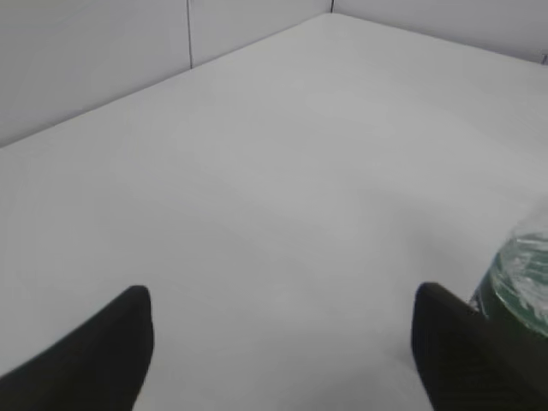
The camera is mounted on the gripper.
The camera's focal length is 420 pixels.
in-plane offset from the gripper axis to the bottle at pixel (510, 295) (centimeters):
right 11.2, down 4.5
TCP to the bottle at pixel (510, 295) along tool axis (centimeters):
7.6
